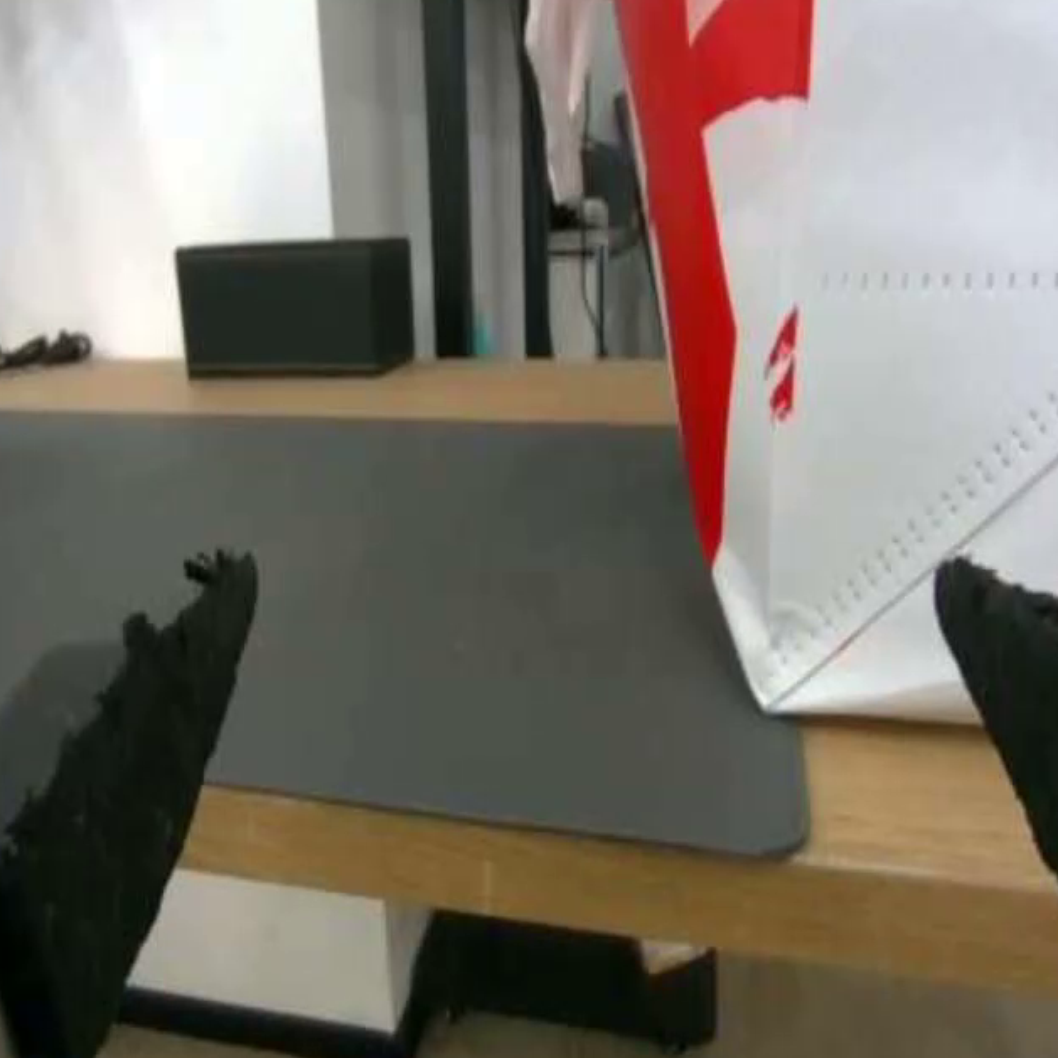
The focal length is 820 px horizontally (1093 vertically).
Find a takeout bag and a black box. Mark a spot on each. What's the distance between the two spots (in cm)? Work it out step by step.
Takeout bag: at (996, 231), depth ≈ 20.7 cm
Black box: at (267, 307), depth ≈ 78.2 cm
Difference in the image plane ≈ 39.5 cm
Depth difference = 78.2 - 20.7 = 57.5 cm
Straight-line distance = √(difference in the image plane² + depth difference²) = √(39.5² + 57.5²) = 69.8 cm
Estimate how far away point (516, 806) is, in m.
0.23
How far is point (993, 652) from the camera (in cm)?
11.1
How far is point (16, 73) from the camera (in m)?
0.91
